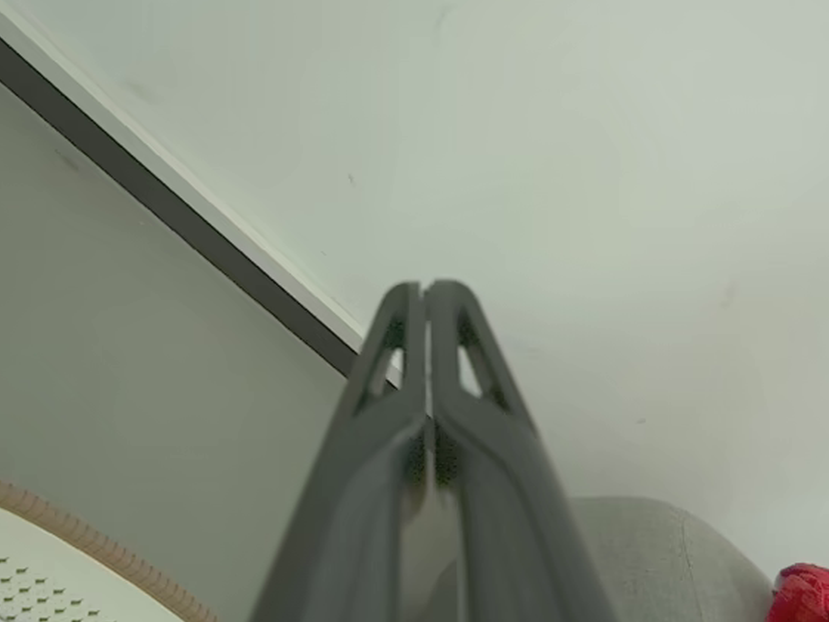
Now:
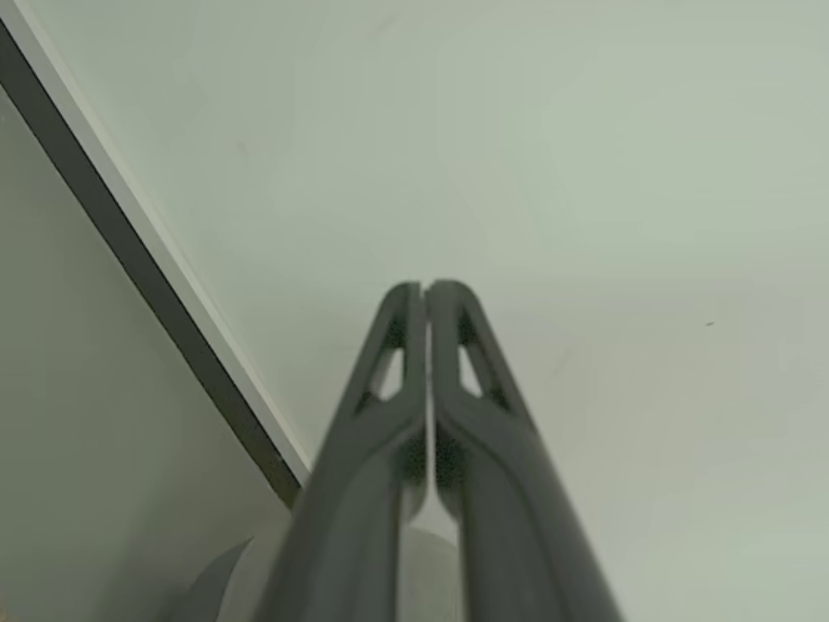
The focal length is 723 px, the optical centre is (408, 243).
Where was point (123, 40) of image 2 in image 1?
[217, 120]
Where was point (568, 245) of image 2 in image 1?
[698, 171]
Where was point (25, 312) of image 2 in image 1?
[209, 387]
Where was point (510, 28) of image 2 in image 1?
out of view
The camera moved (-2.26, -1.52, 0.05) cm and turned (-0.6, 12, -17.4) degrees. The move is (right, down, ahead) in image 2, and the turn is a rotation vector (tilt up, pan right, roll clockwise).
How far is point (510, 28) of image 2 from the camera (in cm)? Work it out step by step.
In image 1: out of view, so can't triangulate
Depth by eye ~ 61.7 cm
